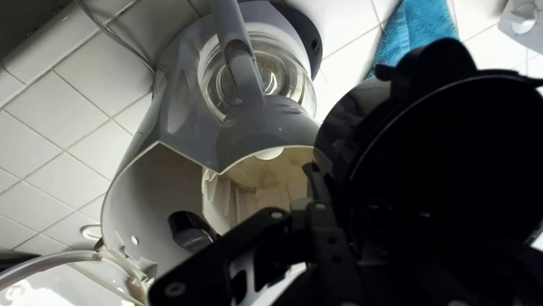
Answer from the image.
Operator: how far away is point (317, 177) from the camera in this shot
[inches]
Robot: Close to 6.2 in.
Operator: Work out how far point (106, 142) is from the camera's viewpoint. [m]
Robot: 0.547 m from the camera.
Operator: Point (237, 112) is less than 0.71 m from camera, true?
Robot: Yes.
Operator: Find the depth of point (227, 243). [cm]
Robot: I'd say 10.4 cm.
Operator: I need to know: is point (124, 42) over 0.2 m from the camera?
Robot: Yes.
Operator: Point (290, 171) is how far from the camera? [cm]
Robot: 35.8 cm from the camera.
